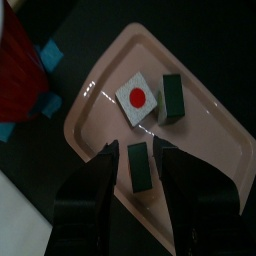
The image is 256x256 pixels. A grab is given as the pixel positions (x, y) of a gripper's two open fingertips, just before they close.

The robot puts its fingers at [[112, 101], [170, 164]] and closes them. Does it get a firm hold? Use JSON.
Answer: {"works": false, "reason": "blocked"}

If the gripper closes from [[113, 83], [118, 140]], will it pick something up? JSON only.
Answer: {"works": false, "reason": "slips"}

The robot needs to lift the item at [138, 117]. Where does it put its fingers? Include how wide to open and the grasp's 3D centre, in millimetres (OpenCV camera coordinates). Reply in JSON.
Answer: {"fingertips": [[148, 76], [156, 132]], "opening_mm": 55, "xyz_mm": [29, -23, 194]}

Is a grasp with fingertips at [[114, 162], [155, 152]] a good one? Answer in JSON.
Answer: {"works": true}

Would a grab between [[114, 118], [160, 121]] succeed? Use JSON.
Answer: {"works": false, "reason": "misses"}

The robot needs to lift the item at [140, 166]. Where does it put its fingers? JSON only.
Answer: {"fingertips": [[118, 170], [153, 161]]}

